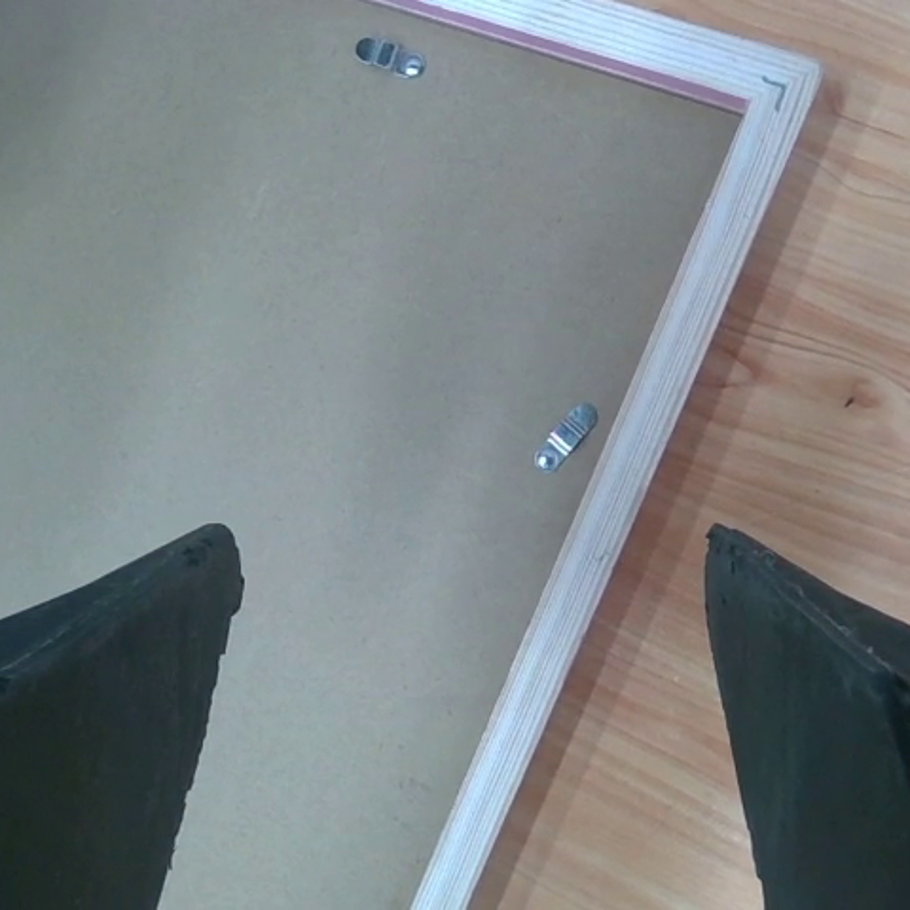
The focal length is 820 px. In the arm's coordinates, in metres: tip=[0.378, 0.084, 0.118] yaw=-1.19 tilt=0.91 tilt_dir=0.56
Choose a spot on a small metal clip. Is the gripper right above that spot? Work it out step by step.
Small metal clip: at (571, 431)
Going straight down, the gripper lands at: (552, 513)
Offset right in the image ≈ 0.006 m
Offset up in the image ≈ 0.025 m
Image right, in the arm's axes = (cos(yaw), sin(yaw)) = (cos(-1.19), sin(-1.19)) = (0.372, -0.928)
Image up, in the arm's axes = (-sin(yaw), cos(yaw)) = (0.928, 0.372)
Move = offset right × image right + offset up × image up = 0.006 × (0.372, -0.928) + 0.025 × (0.928, 0.372) = (0.025, 0.004) m
New position = tip + move = (0.378, 0.084) + (0.025, 0.004) = (0.403, 0.088) m
Distance to move = √(0.025² + 0.004²) = 0.025 m
Lined up (within 0.02 m)? 0.025 ≥ 0.02, so no
